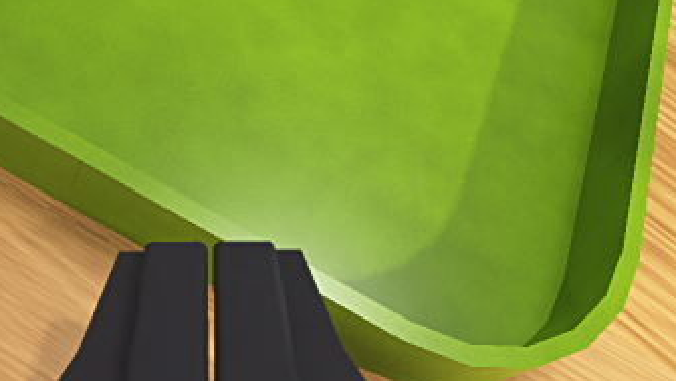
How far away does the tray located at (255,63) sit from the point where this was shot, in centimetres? roughly 26.7 centimetres
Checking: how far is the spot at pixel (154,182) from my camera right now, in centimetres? roughly 20.1 centimetres
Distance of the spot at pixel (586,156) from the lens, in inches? roughly 12.2 inches
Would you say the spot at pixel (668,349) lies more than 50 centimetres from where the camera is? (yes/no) no
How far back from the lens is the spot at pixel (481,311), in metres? roughly 0.260 metres
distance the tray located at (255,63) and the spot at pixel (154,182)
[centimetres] roughly 8.2 centimetres
